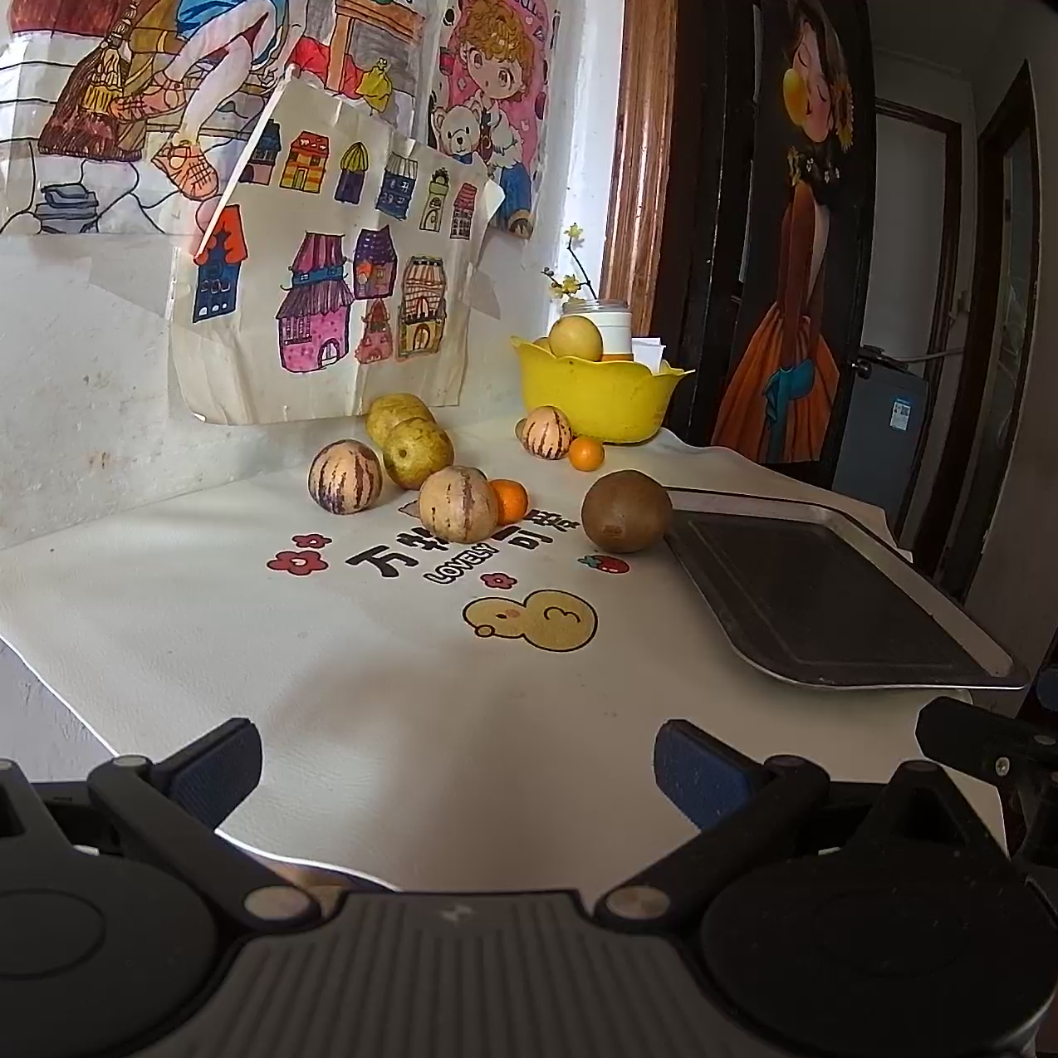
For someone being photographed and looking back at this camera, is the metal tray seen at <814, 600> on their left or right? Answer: Left
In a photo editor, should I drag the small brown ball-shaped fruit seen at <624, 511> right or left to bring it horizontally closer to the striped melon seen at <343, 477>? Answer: Left
